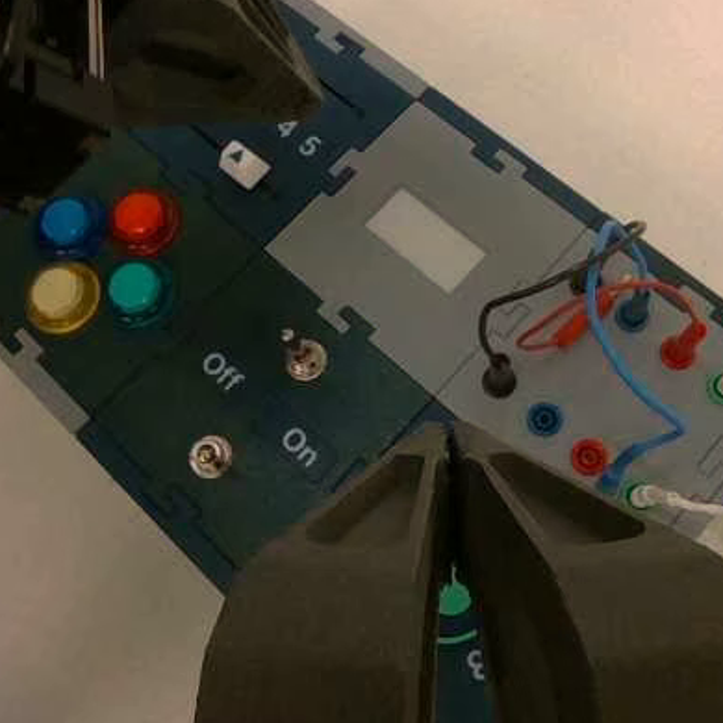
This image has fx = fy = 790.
> With the gripper opened to 6.8 cm, will the red button at pixel (145, 221) fit between the fingers?
yes
> depth of the red button at pixel (145, 221)
It's roughly 33.7 cm from the lens.
